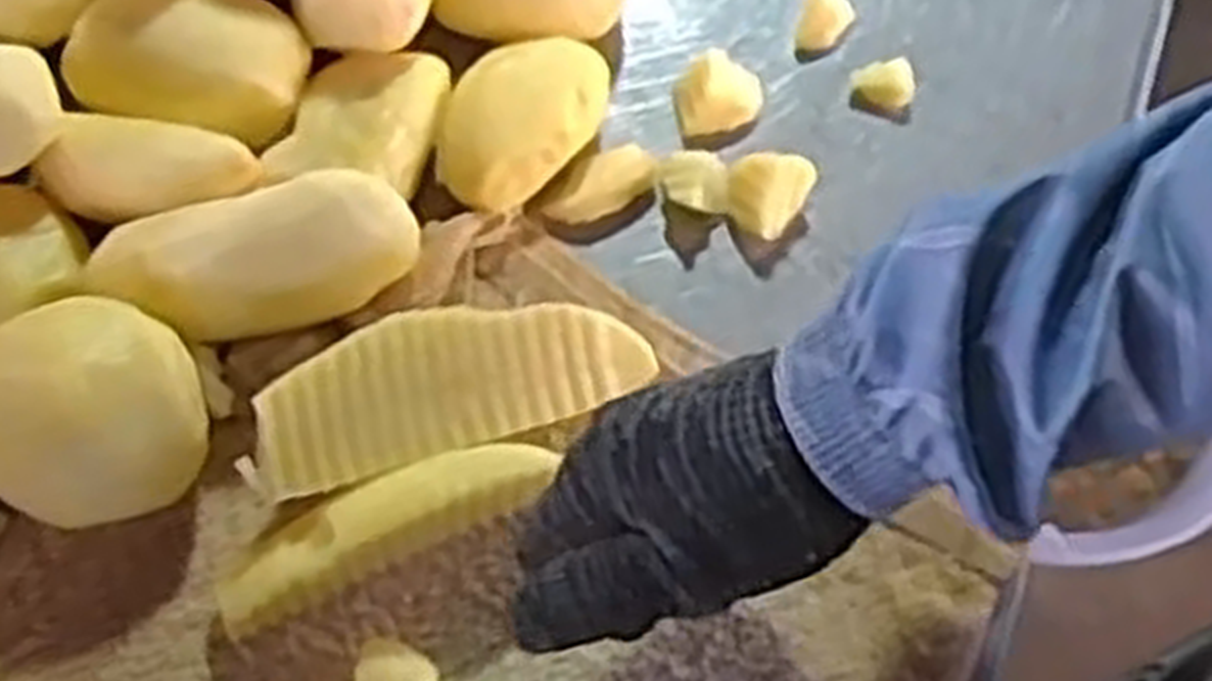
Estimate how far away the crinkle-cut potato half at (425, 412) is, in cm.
54.2
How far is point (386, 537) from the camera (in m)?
0.516
